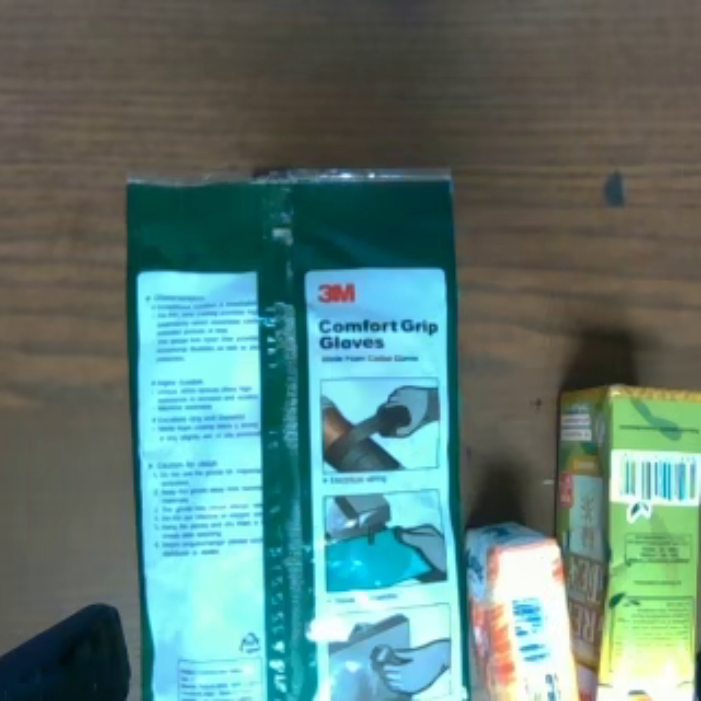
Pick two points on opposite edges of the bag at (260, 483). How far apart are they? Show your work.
Actual size ≈ 13.2 cm
Edge pixels: (136, 487), (456, 477)
Size in the image = √((456 − 136)² + (487 − 477)²) = 320 px
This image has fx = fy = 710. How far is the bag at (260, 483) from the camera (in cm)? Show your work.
Distance from the camera = focal length × actual size ÷ size in the image = 710 × 13.2 ÷ 320 = 29.3 cm
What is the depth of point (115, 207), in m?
0.303
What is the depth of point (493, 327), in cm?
31.9
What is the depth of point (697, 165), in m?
0.335
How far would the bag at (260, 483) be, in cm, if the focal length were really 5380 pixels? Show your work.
Distance from the camera = focal length × actual size ÷ size in the image = 5380 × 13.2 ÷ 320 = 221.9 cm
